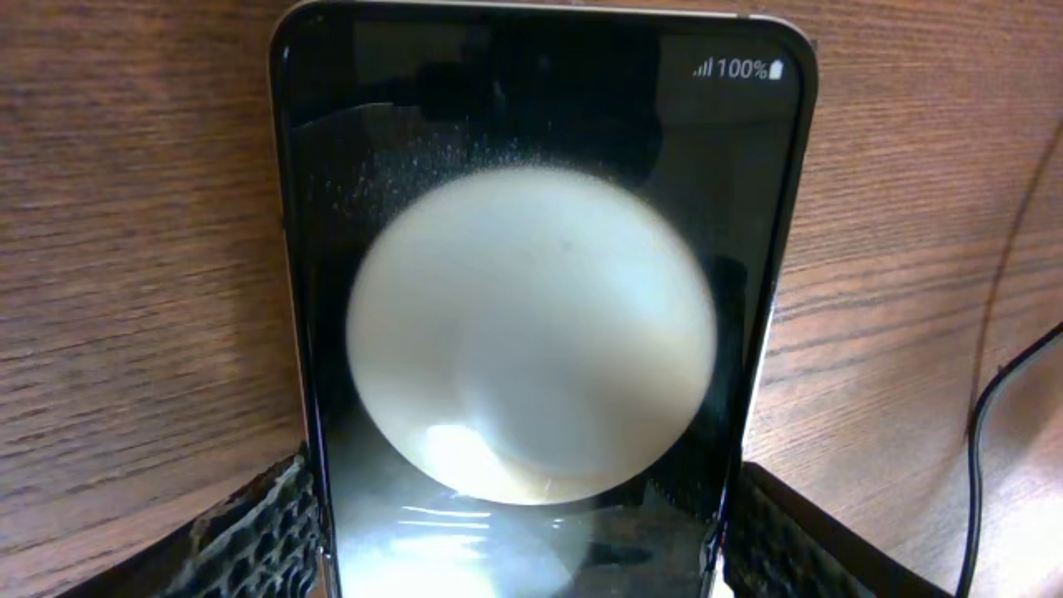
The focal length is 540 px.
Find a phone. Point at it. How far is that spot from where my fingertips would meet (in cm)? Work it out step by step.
Where the fingertips would meet: at (526, 491), depth ~ 9.5 cm
Phone: at (651, 100), depth ~ 7.3 cm
Forward = object depth - fingertip depth = 7.3 - 9.5 = -2.2 cm
Right of the fingertips ~ 1.7 cm
Down from the fingertips ~ -6.1 cm
Distance = sqrt(forward**2 + right**2 + down**2) = sqrt((-2.2)**2 + 1.7**2 + (-6.1)**2) = 6.7 cm
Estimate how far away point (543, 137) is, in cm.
7.3
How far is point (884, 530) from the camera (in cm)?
23.1
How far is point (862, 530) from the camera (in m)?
0.221
